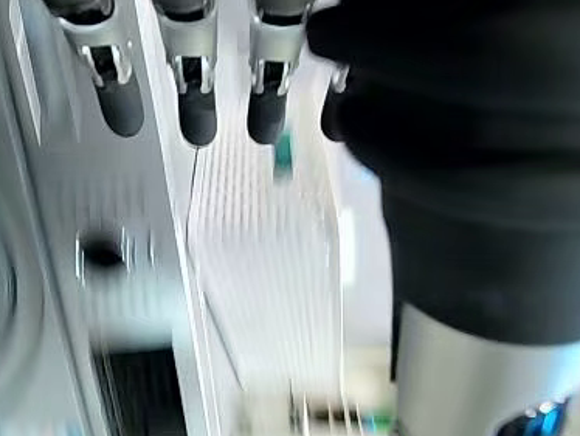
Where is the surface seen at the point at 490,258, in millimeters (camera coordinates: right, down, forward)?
(27, 6, 67)

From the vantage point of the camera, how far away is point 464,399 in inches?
3.31

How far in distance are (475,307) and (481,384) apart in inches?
0.66

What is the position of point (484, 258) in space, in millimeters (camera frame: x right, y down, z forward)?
(26, 6, 67)

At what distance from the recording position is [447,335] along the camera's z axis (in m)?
0.08

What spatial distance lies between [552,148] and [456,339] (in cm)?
3.4

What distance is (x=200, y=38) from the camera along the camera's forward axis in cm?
14.8

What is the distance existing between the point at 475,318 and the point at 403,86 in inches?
1.42

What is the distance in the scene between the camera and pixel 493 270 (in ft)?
0.22

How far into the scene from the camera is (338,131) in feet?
0.26

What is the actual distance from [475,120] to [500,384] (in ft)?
0.15

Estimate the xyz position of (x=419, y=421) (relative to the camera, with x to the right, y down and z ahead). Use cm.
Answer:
(2.5, 3.9, 9.3)

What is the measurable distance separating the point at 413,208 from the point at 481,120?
1.7 cm

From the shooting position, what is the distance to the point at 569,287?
2.63 inches

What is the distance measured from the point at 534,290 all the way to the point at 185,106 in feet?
0.49

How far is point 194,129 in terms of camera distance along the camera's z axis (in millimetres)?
200

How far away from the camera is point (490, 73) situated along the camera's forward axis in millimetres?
54

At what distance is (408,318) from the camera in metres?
0.09
